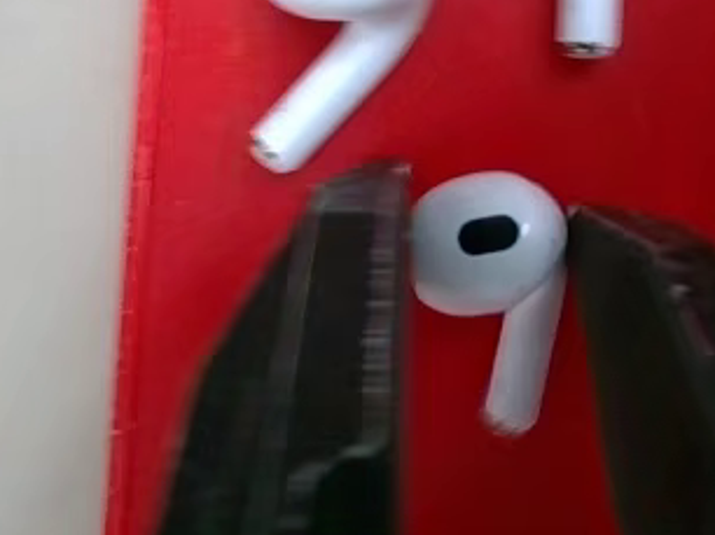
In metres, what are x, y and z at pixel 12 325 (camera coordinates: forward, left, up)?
(0.116, 0.042, -0.007)

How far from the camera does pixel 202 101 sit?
109 mm

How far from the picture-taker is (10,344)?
11.7 cm

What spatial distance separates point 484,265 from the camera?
10.2 centimetres

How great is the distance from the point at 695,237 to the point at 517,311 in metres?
0.031

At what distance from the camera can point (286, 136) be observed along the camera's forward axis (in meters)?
0.107

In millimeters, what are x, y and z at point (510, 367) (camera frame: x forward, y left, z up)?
(112, -19, -12)

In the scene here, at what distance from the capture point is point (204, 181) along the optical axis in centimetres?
11.2

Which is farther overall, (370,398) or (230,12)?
(230,12)

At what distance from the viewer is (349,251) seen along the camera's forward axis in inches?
3.11

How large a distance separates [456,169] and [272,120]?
23 millimetres

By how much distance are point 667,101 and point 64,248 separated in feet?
0.251

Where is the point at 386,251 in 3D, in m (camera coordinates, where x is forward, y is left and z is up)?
(0.079, -0.003, 0.001)

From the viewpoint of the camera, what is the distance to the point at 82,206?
0.366 feet

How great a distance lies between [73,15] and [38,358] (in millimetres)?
42

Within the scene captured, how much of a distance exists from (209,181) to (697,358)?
63 mm

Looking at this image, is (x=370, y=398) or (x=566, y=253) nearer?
(x=370, y=398)

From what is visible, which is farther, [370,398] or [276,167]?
[276,167]

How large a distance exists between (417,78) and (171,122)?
0.097ft

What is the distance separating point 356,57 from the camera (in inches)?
4.09

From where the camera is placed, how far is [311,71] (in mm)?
106
